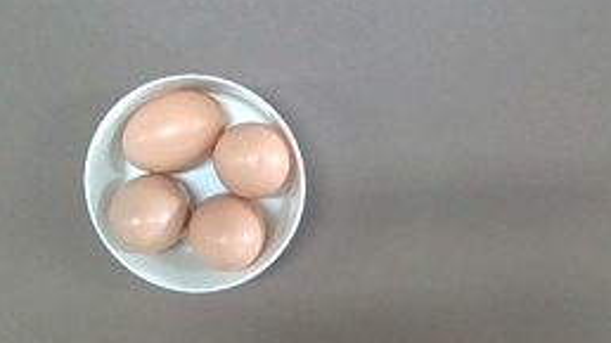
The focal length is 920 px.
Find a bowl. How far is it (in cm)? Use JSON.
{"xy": [174, 268], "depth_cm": 50.8}
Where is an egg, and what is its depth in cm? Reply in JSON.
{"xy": [174, 131], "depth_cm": 49.6}
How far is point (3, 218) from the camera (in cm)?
54.3
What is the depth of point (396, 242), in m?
0.55
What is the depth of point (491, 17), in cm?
52.7
